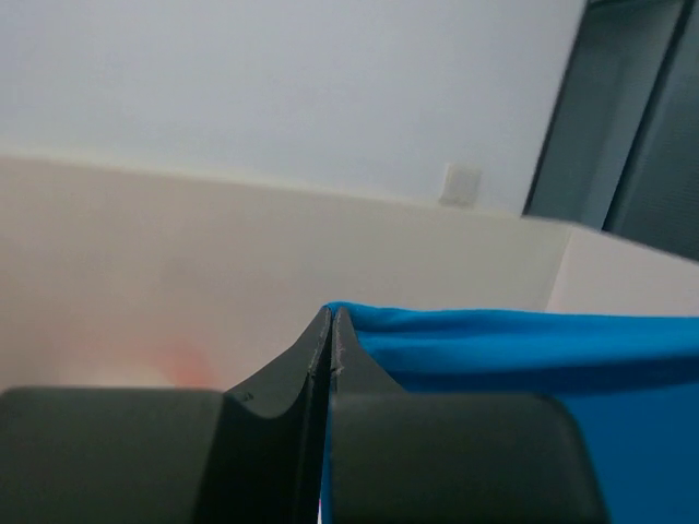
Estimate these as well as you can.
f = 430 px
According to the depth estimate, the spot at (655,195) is 2.3m from the camera.
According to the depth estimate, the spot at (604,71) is 2.6m from the camera.
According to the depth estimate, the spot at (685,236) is 2.1m from the camera.
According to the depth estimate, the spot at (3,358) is 0.7m from the camera.
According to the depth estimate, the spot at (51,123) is 0.6m from the camera.
